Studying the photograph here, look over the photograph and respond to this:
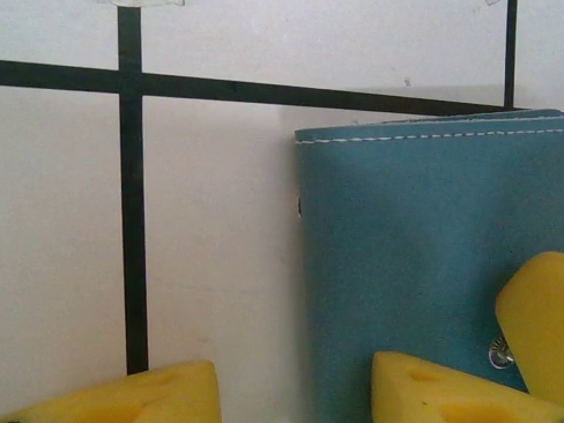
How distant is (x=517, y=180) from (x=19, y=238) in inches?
3.94

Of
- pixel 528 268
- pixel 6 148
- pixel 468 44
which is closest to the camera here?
pixel 6 148

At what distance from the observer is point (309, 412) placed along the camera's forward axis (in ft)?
0.339

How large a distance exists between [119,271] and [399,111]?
71mm

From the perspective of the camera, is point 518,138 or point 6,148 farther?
point 518,138

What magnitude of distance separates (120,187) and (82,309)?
0.073 ft

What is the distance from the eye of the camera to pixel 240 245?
3.62 inches

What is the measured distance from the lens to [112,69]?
78 millimetres

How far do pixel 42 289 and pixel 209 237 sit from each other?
3.0 centimetres

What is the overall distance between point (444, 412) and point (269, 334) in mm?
39

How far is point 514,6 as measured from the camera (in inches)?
4.81

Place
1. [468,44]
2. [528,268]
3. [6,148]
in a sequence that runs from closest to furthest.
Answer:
[6,148]
[528,268]
[468,44]

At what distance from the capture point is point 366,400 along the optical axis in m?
0.097

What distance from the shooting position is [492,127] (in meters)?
0.098

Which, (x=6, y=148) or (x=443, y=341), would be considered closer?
(x=6, y=148)

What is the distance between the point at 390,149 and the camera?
0.090 m

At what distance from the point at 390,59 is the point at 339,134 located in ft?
0.100

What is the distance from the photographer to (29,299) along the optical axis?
2.97 inches

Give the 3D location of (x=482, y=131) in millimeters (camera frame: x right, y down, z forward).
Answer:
(43, -17, 97)

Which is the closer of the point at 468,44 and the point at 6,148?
the point at 6,148

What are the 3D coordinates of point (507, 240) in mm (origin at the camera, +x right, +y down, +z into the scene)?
(51, 7, 103)

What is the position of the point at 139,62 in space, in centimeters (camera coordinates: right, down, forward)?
(-2.5, -2.6, 8.0)

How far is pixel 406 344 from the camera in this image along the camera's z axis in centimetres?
9.8
